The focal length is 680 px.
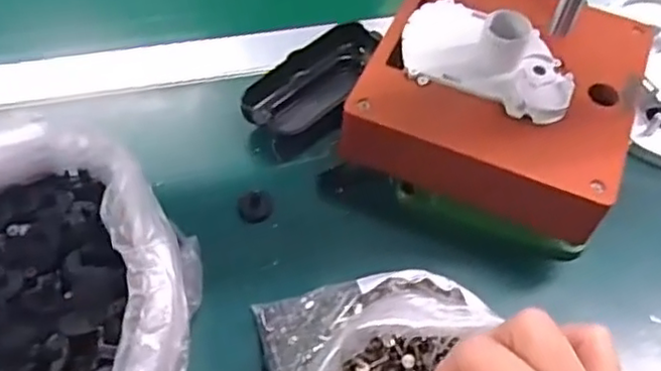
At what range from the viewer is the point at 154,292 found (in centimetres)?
31.2

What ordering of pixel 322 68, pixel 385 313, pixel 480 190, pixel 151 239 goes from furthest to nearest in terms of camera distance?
pixel 322 68 > pixel 480 190 > pixel 151 239 > pixel 385 313

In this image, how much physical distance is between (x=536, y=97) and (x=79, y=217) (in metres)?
0.26

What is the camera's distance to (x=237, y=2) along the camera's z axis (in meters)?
2.17

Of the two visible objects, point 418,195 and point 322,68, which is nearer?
point 418,195

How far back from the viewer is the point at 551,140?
0.37 m

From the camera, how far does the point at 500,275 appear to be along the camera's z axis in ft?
1.34

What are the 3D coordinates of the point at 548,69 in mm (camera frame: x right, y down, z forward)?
(126, -67, 393)

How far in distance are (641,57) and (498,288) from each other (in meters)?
0.16

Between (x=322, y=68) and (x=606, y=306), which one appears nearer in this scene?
(x=606, y=306)

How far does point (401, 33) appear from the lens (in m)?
0.40

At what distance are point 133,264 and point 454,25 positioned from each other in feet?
0.74

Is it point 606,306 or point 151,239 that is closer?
point 151,239

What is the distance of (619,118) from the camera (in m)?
0.37

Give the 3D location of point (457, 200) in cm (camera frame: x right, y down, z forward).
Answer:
(7.6, 0.9, 40.6)

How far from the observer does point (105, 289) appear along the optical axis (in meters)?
0.34

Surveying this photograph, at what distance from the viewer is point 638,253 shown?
402 millimetres

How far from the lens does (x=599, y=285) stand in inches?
15.42

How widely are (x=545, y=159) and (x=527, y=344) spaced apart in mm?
138

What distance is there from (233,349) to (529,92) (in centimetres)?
21.8

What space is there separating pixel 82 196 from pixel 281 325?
0.13 meters

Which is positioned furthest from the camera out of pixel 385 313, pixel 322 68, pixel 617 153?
pixel 322 68

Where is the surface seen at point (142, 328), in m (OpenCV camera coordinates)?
(-0.085, 0.064, 0.306)
